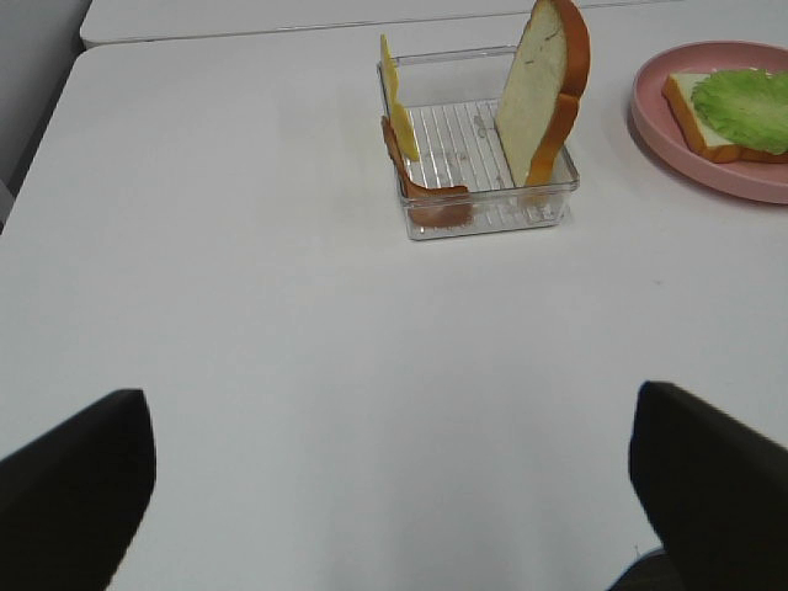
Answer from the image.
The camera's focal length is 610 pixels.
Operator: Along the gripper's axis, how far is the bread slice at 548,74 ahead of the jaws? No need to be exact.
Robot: about 14 in
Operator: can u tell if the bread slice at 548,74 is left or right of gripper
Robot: right
